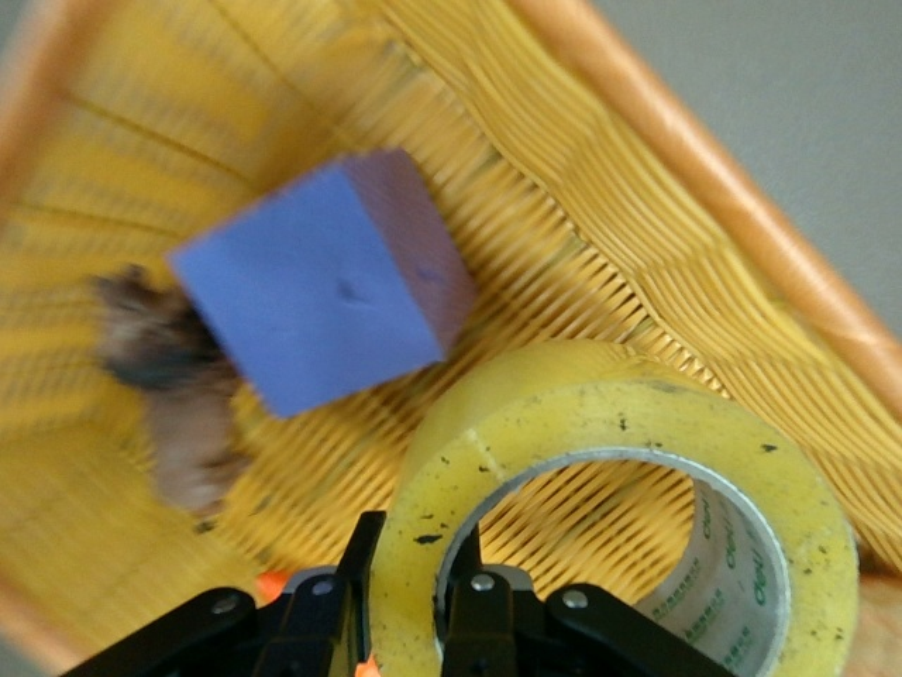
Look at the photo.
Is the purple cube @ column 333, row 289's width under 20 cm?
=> yep
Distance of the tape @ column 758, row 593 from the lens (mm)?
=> 125
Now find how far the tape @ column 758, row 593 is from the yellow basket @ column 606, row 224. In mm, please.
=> 109
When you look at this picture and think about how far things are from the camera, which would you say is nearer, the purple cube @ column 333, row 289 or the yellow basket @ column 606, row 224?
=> purple cube
